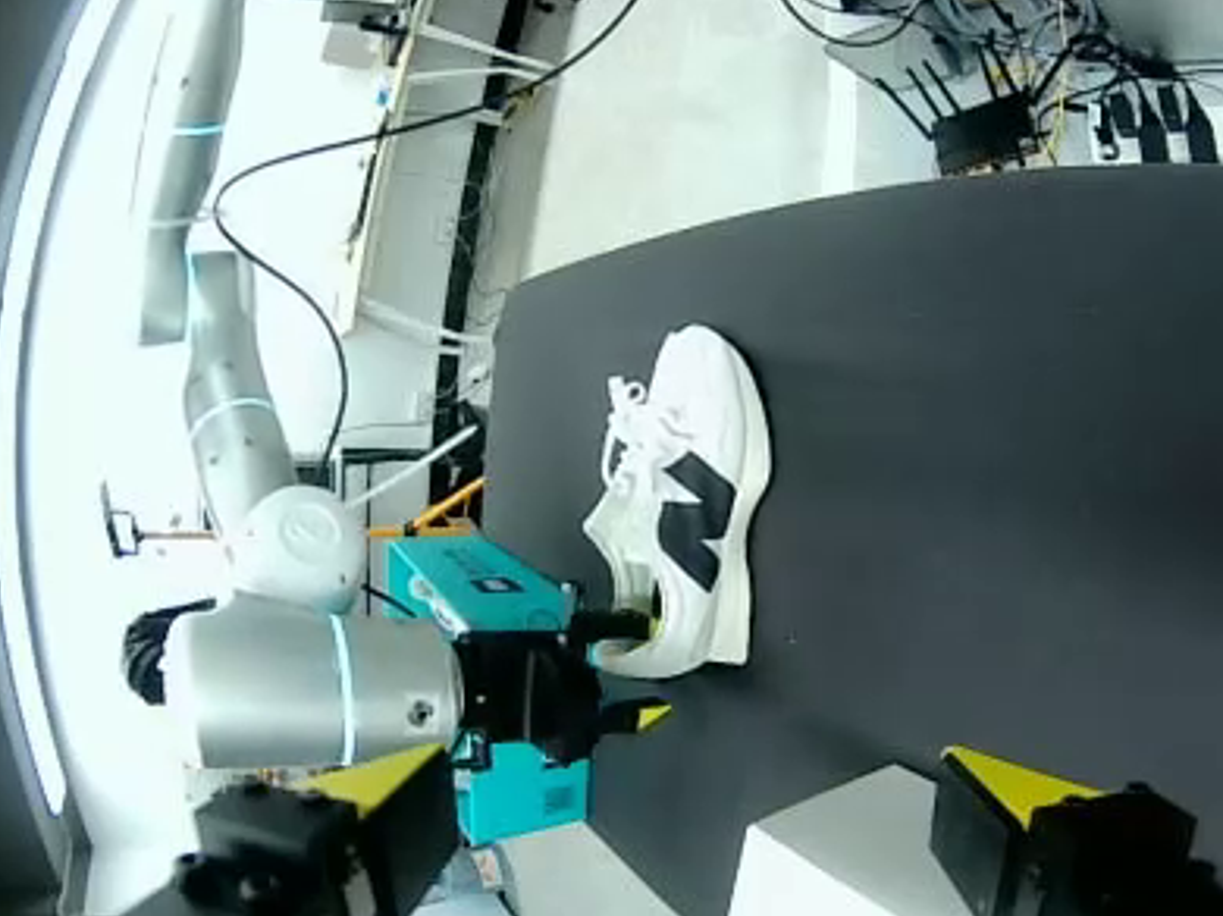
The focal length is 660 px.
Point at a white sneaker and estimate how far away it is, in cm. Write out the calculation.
Pixel: (666, 525)
Opposite edges: (654, 679), (698, 327)
Size in the image = sqrt((698 - 654)^2 + (679 - 327)^2) = 355 px
Real size ≈ 28.1 cm
Depth = focal length * real size / size in the image = 660 * 28.1 / 355 = 52.2 cm
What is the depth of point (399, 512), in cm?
331.6
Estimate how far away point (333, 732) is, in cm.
33.4
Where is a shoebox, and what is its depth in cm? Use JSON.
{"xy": [459, 581], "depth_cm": 78.0}
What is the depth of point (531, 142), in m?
2.78
